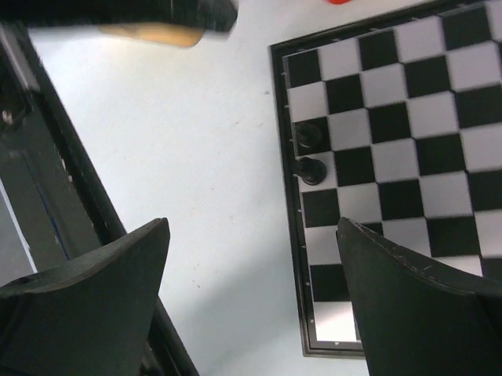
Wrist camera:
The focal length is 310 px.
Would the board near (398, 90) be cut away before the middle if you cropped the photo bit by bit from its left side?
[A] no [B] yes
Answer:
A
From the camera's own point of view, is the board near (398, 90) toward its left or right?
[A] right [B] left
Answer:
A
